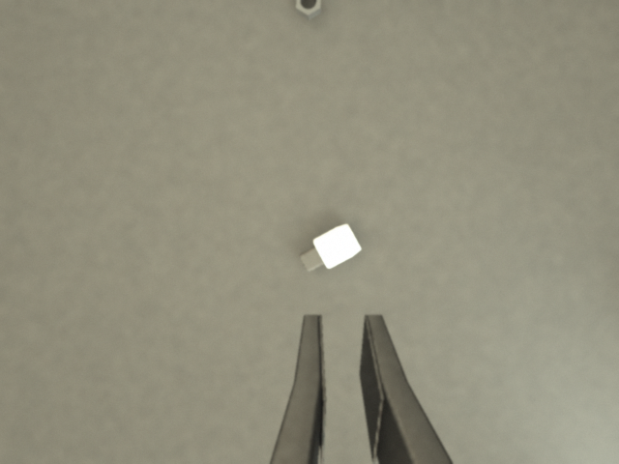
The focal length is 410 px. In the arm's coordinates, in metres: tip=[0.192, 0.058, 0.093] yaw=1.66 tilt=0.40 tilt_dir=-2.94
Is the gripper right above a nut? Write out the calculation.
Nut: pixel (309, 12)
Spot straight below the gripper: (332, 266)
Gap right in the picture: about -0.014 m
Gap up in the picture: about 0.138 m
Picture right, in the arm's axes = (cos(yaw), sin(yaw)) = (cos(1.66), sin(1.66)) = (-0.089, 0.996)
Picture up, in the arm's axes = (-sin(yaw), cos(yaw)) = (-0.996, -0.089)
Move = gap right * picture right + gap up * picture up = -0.014 * (-0.089, 0.996) + 0.138 * (-0.996, -0.089) = (-0.136, -0.026) m
Target = tip + move = (0.192, 0.058) + (-0.136, -0.026) = (0.056, 0.032) m
Distance to move = sqrt((-0.136)^2 + (-0.026)^2) = 0.138 m
Lined up (within 0.02 m)? 0.138 >= 0.02, so no
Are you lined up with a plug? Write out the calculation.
Plug: pixel (331, 248)
Spot straight below the gripper: (332, 266)
Gap right in the picture: about -0.001 m
Gap up in the picture: about 0.011 m
Picture right, in the arm's axes = (cos(yaw), sin(yaw)) = (cos(1.66), sin(1.66)) = (-0.089, 0.996)
Picture up, in the arm's axes = (-sin(yaw), cos(yaw)) = (-0.996, -0.089)
Move = gap right * picture right + gap up * picture up = -0.001 * (-0.089, 0.996) + 0.011 * (-0.996, -0.089) = (-0.011, -0.002) m
Target = tip + move = (0.192, 0.058) + (-0.011, -0.002) = (0.181, 0.056) m
Distance to move = sqrt((-0.011)^2 + (-0.002)^2) = 0.011 m
Lined up (within 0.02 m)? 0.011 < 0.02, so yes
